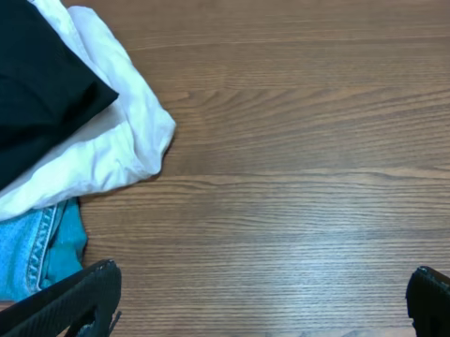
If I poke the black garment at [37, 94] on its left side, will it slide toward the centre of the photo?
yes
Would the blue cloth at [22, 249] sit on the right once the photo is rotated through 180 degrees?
yes
